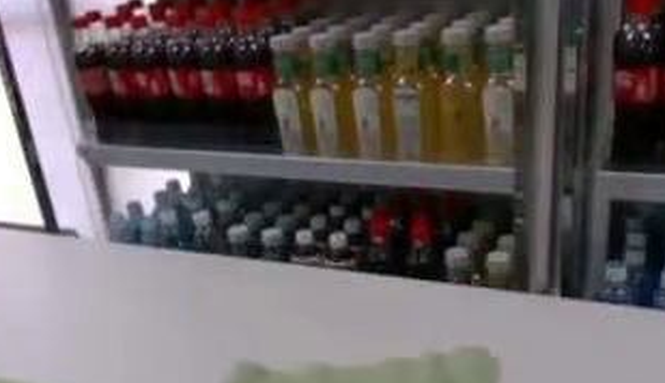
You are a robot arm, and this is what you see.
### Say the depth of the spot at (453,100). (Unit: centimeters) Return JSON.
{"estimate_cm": 107.3}

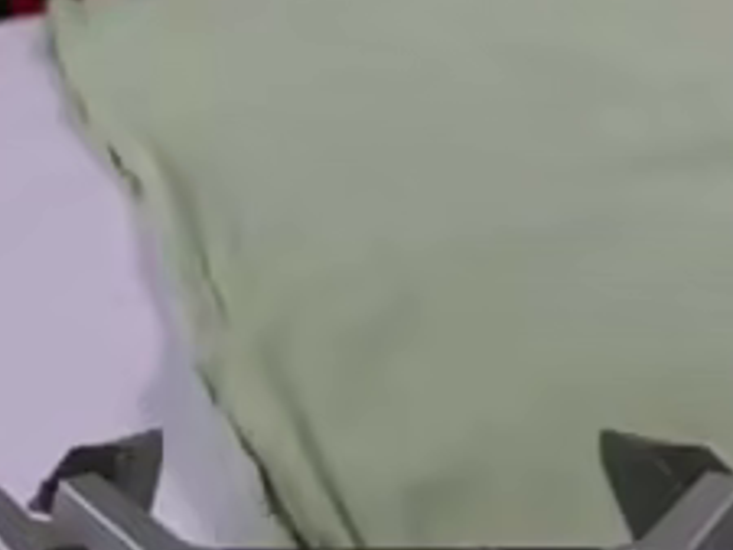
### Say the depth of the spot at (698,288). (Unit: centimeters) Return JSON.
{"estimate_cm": 34.0}

